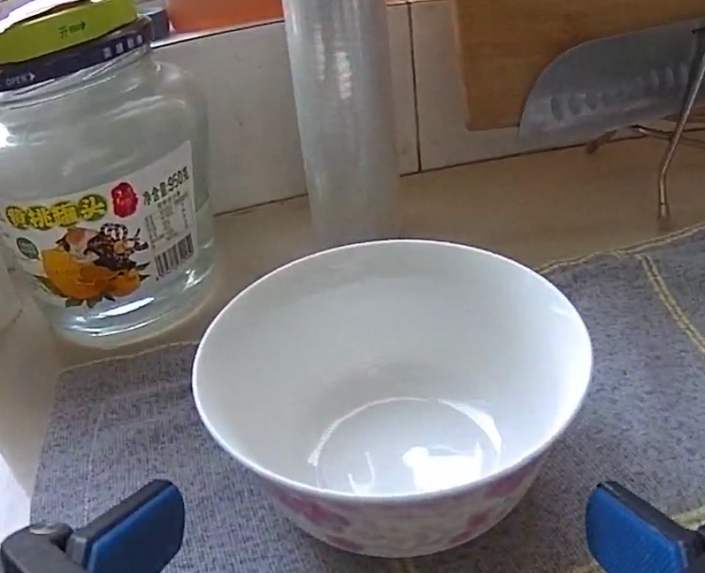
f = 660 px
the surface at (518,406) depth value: 20.4 centimetres
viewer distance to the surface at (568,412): 15.8 centimetres
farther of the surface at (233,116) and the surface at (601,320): the surface at (233,116)
